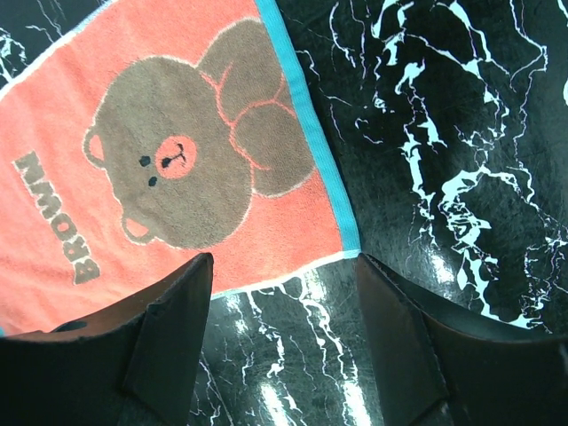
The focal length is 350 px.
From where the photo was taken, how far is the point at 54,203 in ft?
1.140

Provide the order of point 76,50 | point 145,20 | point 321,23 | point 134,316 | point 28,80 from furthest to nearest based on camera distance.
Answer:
point 28,80
point 76,50
point 145,20
point 321,23
point 134,316

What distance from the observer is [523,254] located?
0.742 ft

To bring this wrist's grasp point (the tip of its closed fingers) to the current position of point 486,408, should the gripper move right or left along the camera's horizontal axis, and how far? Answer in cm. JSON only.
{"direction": "right", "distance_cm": 3.6}

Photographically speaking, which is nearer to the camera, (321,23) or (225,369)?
(321,23)

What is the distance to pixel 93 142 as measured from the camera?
1.017 feet

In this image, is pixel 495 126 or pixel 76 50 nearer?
pixel 495 126

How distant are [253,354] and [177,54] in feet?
0.869

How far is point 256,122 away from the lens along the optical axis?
257 mm

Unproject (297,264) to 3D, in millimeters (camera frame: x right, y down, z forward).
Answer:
(8, 38, 279)

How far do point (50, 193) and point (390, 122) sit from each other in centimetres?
33.1

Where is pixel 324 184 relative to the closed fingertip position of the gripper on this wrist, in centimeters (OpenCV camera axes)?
(2.8, -4.3, 10.3)

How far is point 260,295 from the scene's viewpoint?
303mm

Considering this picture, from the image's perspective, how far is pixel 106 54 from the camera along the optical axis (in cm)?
27.9

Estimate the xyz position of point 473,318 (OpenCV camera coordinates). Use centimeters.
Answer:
(4.4, 2.4, 8.1)

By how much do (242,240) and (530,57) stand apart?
0.228m

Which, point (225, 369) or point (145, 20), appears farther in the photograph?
point (225, 369)

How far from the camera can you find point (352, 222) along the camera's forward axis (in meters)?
0.256

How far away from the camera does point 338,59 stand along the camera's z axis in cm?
22.7

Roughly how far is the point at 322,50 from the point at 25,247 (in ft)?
1.237

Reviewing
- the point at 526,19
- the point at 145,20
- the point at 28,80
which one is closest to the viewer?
the point at 526,19

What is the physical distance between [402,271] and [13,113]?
38.1 cm

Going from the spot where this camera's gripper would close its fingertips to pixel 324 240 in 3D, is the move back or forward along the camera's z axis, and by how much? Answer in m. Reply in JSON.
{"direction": "forward", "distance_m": 0.117}

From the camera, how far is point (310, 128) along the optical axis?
9.65 inches

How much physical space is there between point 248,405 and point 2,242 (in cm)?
33.1

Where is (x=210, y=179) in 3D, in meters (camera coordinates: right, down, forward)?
(-0.062, -0.030, 0.283)

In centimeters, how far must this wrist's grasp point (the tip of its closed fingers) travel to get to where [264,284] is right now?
15.3
